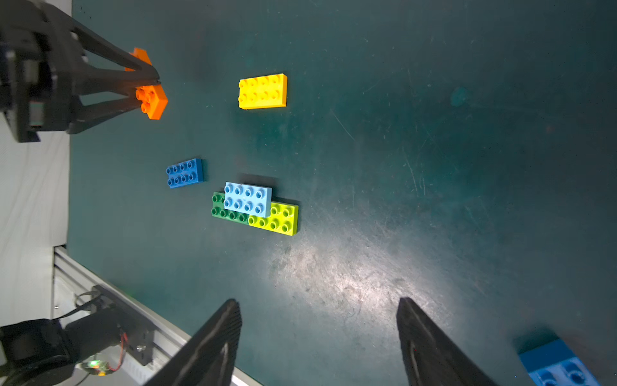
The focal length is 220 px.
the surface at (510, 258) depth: 178 millimetres
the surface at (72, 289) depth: 528 millimetres
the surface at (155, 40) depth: 369 millimetres
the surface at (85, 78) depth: 178 millimetres
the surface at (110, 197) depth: 441 millimetres
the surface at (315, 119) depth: 247 millimetres
